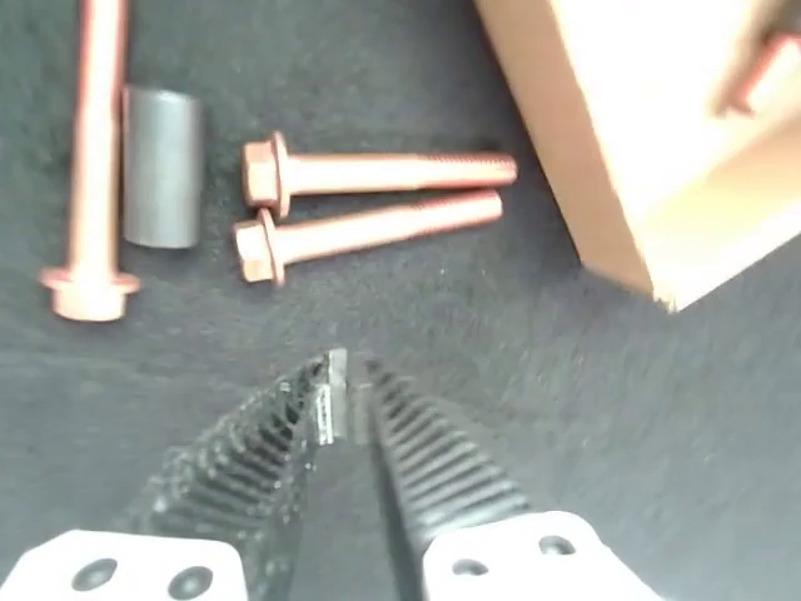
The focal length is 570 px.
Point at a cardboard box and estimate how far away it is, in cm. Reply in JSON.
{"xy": [626, 139], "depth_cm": 15.8}
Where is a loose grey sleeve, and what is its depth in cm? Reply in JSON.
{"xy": [164, 167], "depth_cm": 12.5}
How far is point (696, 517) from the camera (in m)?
0.20
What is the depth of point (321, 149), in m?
0.14
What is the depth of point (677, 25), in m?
0.15
